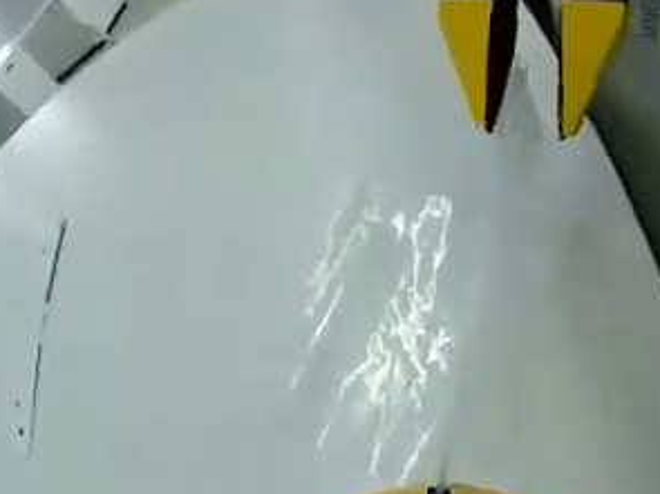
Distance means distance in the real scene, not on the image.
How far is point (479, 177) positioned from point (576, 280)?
9.4 cm

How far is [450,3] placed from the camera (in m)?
0.146

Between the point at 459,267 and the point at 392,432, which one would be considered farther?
the point at 459,267

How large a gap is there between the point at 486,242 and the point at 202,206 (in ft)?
0.824

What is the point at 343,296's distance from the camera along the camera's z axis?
0.296 metres

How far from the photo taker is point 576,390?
0.204m

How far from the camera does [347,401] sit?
26.2cm

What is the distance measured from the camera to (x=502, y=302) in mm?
245

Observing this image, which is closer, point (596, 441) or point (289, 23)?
point (596, 441)

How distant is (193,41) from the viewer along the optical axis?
609 millimetres

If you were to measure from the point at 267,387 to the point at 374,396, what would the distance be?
0.075 metres

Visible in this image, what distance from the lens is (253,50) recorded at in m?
0.505

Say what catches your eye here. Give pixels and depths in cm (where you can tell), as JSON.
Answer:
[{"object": "white tabletop", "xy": [151, 354], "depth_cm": 35.9}, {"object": "clear plastic zip bag", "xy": [385, 314]}]

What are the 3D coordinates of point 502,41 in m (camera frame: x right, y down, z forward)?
(0.057, -0.073, 0.146)

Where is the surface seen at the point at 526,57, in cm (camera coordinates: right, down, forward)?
(14.4, -14.8, 31.9)

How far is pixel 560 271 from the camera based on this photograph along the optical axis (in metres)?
0.236

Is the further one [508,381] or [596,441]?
[508,381]

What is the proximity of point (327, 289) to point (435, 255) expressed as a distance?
0.238 feet
